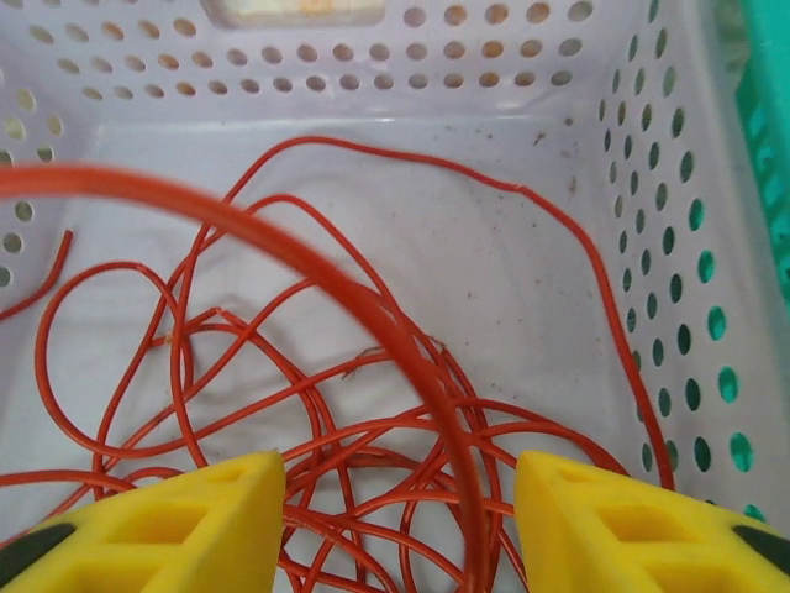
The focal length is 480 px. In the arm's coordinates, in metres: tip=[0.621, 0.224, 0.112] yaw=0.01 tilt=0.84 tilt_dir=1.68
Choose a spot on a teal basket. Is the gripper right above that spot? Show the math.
Teal basket: at (763, 92)
Where the gripper would land: (425, 479)
Error right in the picture ≈ 0.079 m
Error up in the picture ≈ 0.073 m
Picture right, in the arm's axes = (cos(yaw), sin(yaw)) = (cos(0.01), sin(0.01)) = (1.000, 0.010)
Picture up, in the arm's axes = (-sin(yaw), cos(yaw)) = (-0.010, 1.000)
Move = error right * picture right + error up * picture up = 0.079 * (1.000, 0.010) + 0.073 * (-0.010, 1.000) = (0.078, 0.074) m
Target = tip + move = (0.621, 0.224) + (0.078, 0.074) = (0.699, 0.298) m
Distance to move = sqrt(0.078^2 + 0.074^2) = 0.108 m
Lined up (within 0.02 m)? 0.108 >= 0.02, so no
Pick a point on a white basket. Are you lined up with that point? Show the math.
White basket: at (531, 92)
Where the gripper would land: (425, 479)
Error right in the picture ≈ 0.050 m
Error up in the picture ≈ 0.152 m
Picture right, in the arm's axes = (cos(yaw), sin(yaw)) = (cos(0.01), sin(0.01)) = (1.000, 0.010)
Picture up, in the arm's axes = (-sin(yaw), cos(yaw)) = (-0.010, 1.000)
Move = error right * picture right + error up * picture up = 0.050 * (1.000, 0.010) + 0.152 * (-0.010, 1.000) = (0.048, 0.152) m
Target = tip + move = (0.621, 0.224) + (0.048, 0.152) = (0.669, 0.376) m
Distance to move = sqrt(0.048^2 + 0.152^2) = 0.159 m
Lined up (within 0.02 m)? 0.159 >= 0.02, so no
